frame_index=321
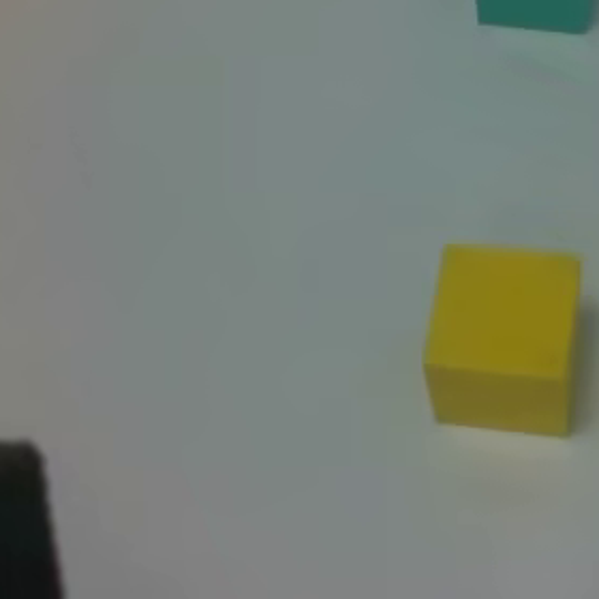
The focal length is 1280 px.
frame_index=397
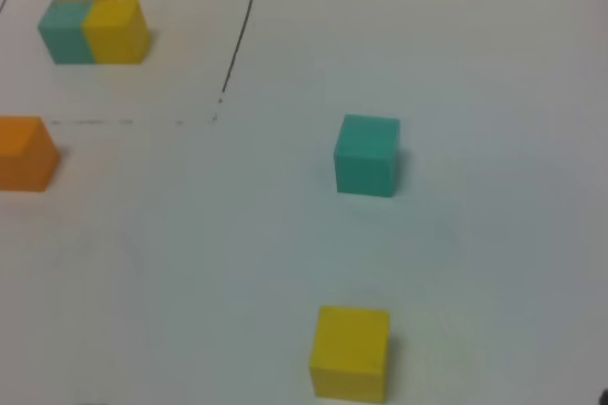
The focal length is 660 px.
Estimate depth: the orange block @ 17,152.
17 inches
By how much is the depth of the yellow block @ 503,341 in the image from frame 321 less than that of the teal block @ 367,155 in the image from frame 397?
3 inches
